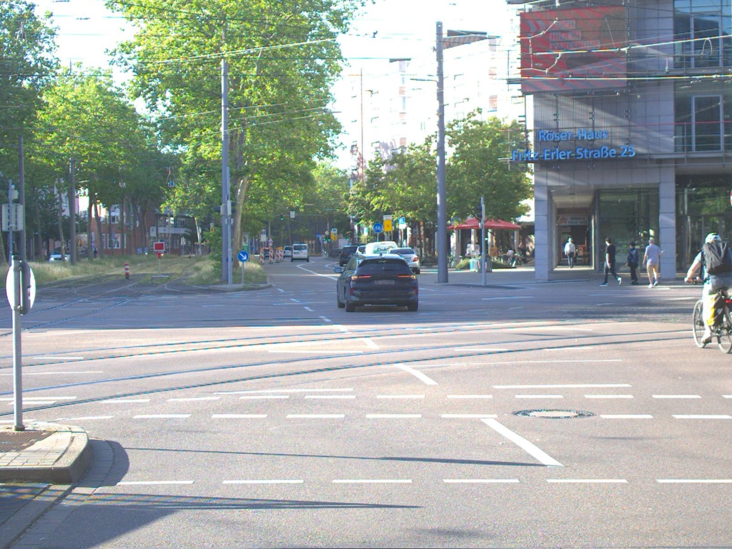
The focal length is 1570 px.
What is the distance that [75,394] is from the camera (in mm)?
16994

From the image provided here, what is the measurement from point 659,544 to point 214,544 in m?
2.34

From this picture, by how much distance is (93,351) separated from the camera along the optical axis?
78.5ft

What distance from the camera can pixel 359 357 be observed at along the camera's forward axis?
2166 cm

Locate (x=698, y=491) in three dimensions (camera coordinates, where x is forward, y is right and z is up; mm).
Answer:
(9907, 2103, -1359)

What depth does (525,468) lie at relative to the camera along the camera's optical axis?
36.0ft

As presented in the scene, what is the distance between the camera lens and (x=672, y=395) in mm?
16232

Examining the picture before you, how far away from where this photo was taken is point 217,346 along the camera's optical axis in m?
25.1

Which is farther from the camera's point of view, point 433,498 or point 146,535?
point 433,498

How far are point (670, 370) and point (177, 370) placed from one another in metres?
6.23

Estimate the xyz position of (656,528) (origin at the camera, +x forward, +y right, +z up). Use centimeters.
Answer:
(861, 159, -139)

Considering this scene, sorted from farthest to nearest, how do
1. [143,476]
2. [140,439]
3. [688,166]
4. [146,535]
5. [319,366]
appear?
[688,166] > [319,366] > [140,439] > [143,476] > [146,535]

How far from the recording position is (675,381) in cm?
1772

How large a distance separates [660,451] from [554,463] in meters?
1.12

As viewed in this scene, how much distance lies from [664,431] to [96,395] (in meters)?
6.54

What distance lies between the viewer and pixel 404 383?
1772 centimetres

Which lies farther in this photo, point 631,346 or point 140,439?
point 631,346

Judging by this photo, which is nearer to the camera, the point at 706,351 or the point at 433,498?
the point at 433,498

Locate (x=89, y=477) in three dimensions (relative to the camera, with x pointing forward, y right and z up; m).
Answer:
(10.48, -1.85, -1.35)

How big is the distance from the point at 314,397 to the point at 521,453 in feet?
15.3

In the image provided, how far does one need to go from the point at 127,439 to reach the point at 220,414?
1918 millimetres

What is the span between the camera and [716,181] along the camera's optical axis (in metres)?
67.5

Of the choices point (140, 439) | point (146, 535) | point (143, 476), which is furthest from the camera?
point (140, 439)
